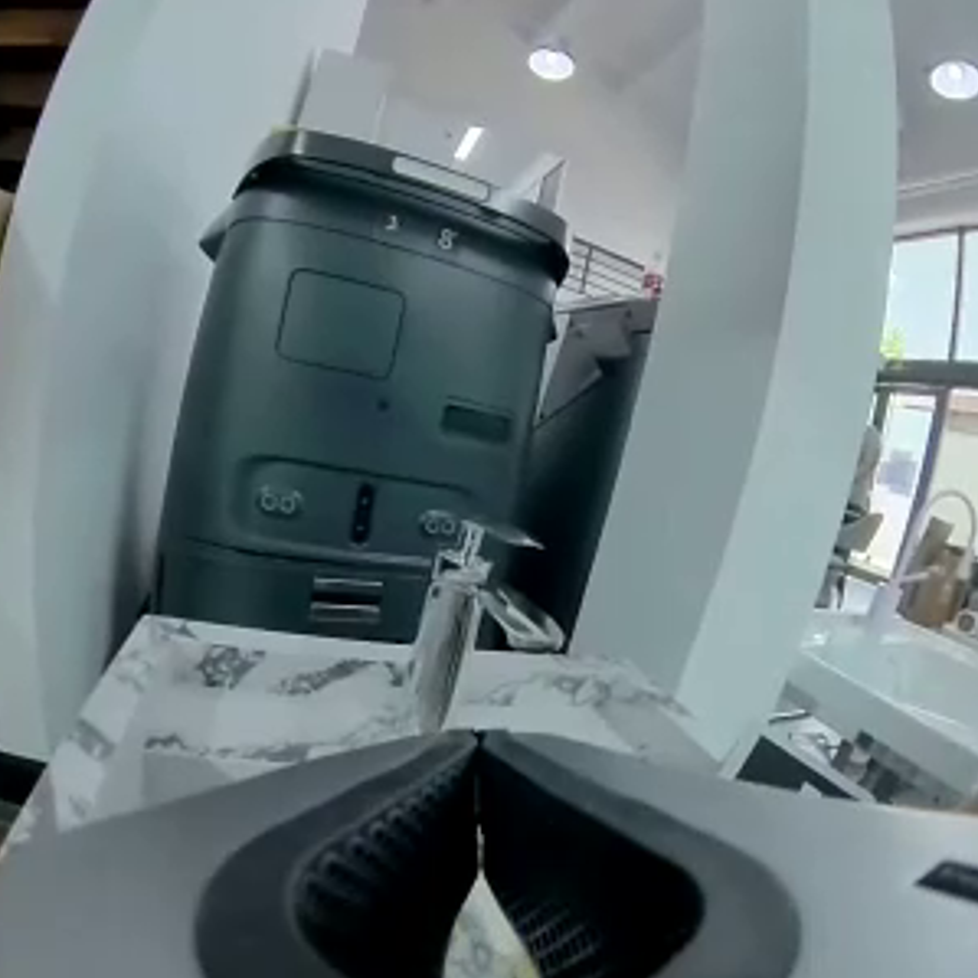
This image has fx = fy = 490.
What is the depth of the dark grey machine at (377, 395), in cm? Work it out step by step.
Actual span: about 50.7 cm
Opposite edges: (191, 366), (533, 420)
Apparent span = sqrt((533 - 191)^2 + (420 - 366)^2) = 346 px
Distance from the camera = focal length * actual span / apparent span = 490 * 50.7 / 346 = 71.8 cm
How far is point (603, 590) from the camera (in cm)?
71.0
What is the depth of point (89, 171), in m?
0.43
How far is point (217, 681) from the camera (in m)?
0.34
